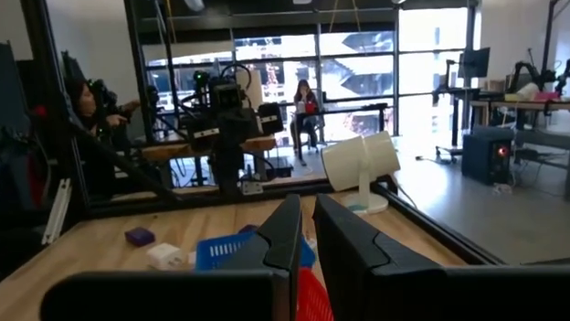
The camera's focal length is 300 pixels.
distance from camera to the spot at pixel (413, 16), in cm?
423.3 centimetres
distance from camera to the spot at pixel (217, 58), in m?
4.163 metres
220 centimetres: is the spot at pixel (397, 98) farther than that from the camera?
yep
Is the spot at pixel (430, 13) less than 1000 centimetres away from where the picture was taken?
yep
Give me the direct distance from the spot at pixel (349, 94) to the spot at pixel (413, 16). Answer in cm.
141.9 centimetres
